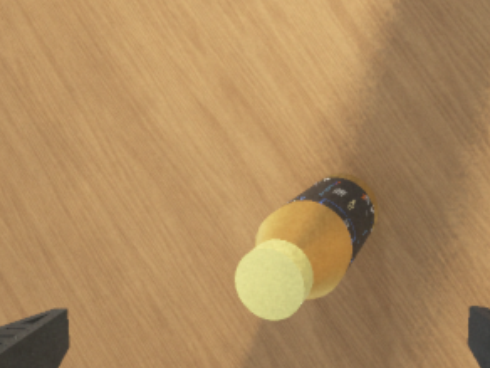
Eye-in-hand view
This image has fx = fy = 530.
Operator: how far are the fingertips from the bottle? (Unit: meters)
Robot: The gap from the gripper tips to the bottle is around 0.090 m.
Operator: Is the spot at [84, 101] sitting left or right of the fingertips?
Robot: Horizontally, the spot at [84, 101] is offset from the gripper to the left.
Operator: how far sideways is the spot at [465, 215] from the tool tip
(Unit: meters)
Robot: To line the gripper up with the spot at [465, 215], it needs to move 0.117 m right.
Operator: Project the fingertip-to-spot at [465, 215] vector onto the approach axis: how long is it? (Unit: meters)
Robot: The approach-axis offset between the TCP and the spot at [465, 215] is 0.174 m.
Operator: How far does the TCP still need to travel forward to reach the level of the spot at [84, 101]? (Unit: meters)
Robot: In the pointing direction, the distance still to close between the jaws and the spot at [84, 101] is 0.270 m.
